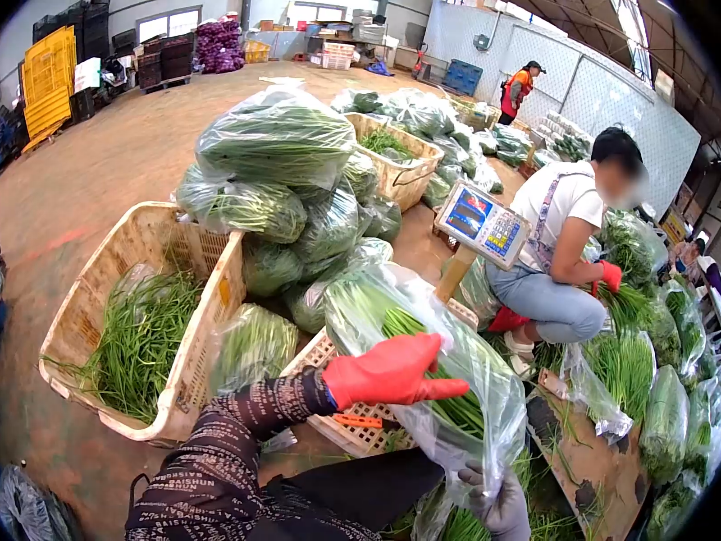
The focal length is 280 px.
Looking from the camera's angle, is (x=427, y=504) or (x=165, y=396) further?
(x=427, y=504)

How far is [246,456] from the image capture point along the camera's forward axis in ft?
0.706

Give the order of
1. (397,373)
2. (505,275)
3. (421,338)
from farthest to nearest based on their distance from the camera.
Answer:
(505,275) → (421,338) → (397,373)

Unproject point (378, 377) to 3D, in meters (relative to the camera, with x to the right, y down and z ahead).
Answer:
(0.020, 0.112, 0.278)

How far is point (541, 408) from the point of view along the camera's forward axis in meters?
0.720

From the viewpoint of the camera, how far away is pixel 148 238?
776mm

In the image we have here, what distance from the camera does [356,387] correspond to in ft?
0.893

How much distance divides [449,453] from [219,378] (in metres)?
0.553

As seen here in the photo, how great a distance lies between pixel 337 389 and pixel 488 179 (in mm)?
1959

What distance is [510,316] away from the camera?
0.934m

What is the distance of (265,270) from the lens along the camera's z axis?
76.3 cm

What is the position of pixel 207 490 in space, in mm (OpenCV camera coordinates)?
(-111, 166, 133)

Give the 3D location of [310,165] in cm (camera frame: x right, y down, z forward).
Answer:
(-13.3, -28.4, 70.2)

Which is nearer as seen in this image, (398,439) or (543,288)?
(398,439)

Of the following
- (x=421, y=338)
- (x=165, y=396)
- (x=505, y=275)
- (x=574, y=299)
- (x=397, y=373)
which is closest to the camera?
(x=397, y=373)

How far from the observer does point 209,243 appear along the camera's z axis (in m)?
0.825

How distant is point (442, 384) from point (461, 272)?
57.2 cm

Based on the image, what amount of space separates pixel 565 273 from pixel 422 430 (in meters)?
0.633

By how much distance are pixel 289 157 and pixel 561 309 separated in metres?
0.892

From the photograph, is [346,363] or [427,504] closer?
[346,363]

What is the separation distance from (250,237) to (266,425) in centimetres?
63.8

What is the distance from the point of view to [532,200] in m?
0.756

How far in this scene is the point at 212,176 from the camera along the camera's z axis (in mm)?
658
